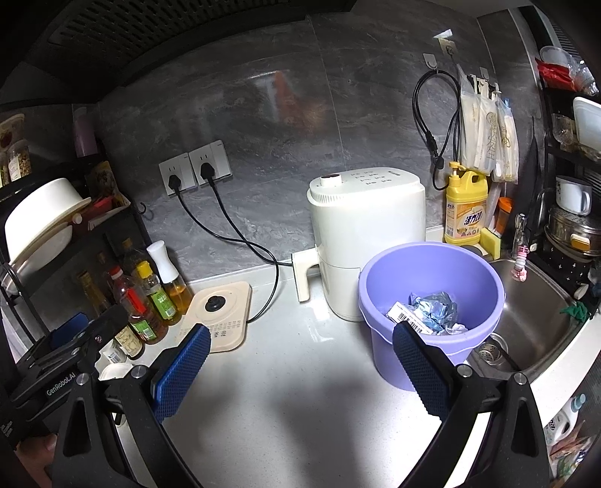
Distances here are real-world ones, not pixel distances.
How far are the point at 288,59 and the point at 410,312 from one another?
0.553 metres

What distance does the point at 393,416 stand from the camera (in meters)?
0.256

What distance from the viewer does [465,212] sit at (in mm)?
496

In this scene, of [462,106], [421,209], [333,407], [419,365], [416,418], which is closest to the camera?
[419,365]

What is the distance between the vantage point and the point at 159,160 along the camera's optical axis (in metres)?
0.454

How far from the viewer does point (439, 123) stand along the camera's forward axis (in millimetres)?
455

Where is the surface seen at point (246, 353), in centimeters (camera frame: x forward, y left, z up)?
(43.1, 10.8, -19.3)

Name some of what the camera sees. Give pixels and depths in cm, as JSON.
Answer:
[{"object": "lilac plastic bucket", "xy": [379, 300], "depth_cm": 33.9}]

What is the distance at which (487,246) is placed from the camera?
49.9 cm

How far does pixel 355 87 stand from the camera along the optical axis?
1.367 ft

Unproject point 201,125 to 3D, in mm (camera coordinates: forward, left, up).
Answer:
(432, 227, 304)

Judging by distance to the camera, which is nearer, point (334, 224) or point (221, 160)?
point (334, 224)

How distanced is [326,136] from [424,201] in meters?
0.273

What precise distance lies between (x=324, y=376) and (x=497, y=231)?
722 millimetres

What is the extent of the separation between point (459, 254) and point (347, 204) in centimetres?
19.1

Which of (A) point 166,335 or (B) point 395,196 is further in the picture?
(A) point 166,335

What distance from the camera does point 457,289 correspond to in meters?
0.307

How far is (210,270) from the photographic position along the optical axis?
2.022 ft
